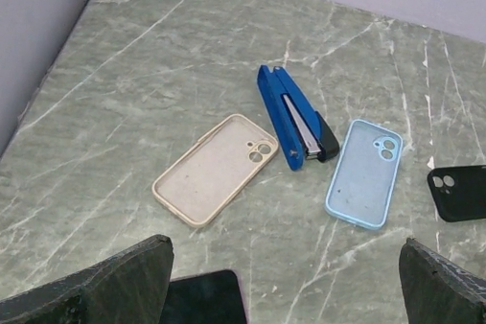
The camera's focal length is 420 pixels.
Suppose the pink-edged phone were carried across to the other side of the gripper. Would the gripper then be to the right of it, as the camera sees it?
No
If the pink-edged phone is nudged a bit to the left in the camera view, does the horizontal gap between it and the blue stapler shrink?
No
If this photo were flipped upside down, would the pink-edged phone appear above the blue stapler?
Yes
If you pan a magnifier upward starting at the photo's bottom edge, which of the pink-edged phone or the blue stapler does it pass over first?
The pink-edged phone
